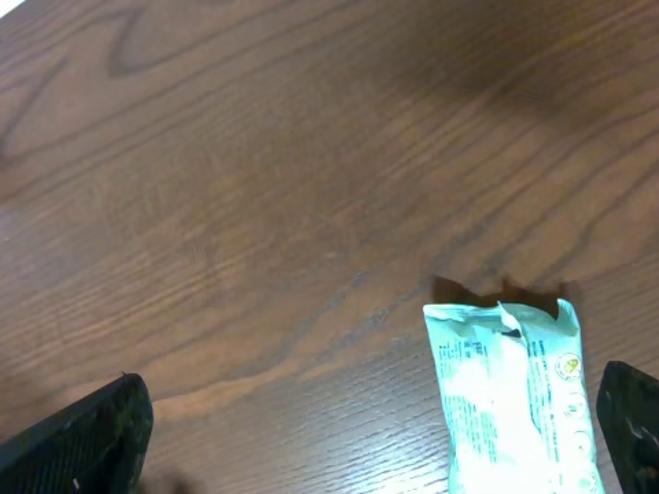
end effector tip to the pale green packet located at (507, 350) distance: 14.3 cm
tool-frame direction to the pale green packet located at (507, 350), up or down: down
